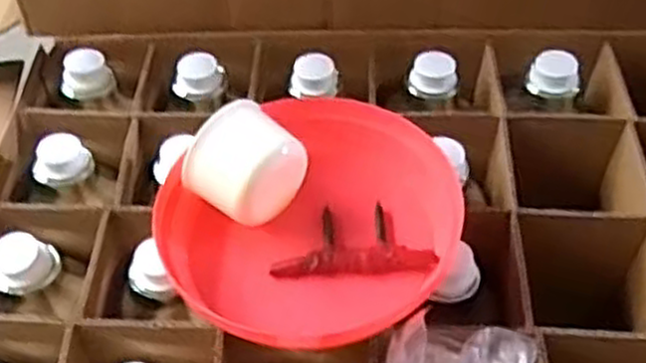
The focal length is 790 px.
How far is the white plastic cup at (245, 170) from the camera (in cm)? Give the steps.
Edges: (197, 131), (294, 198)
True span ≈ 9.1 cm
Apparent span = √((294 - 197)² + (198 - 131)²) = 118 px
Depth = focal length × true span / apparent span = 790 × 9.1 / 118 = 60.9 cm
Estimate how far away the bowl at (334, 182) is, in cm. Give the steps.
Edges: (150, 219), (465, 219)
True span ≈ 24.5 cm
Apparent span = 465 - 150 = 315 px
Depth = focal length × true span / apparent span = 790 × 24.5 / 315 = 61.4 cm
